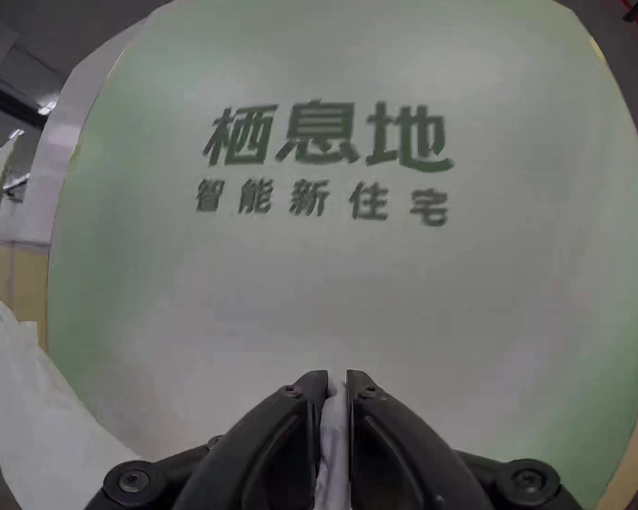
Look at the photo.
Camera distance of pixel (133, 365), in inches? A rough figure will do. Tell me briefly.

From the lens, pixel (133, 365) is about 11 in away.

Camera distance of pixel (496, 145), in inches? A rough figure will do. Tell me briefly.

From the lens, pixel (496, 145) is about 10 in away.

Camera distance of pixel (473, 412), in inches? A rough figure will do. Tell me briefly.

From the lens, pixel (473, 412) is about 9 in away.

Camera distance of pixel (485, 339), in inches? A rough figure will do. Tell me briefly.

From the lens, pixel (485, 339) is about 9 in away.

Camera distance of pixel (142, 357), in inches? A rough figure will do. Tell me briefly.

From the lens, pixel (142, 357) is about 11 in away.

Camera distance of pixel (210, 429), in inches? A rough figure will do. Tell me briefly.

From the lens, pixel (210, 429) is about 10 in away.

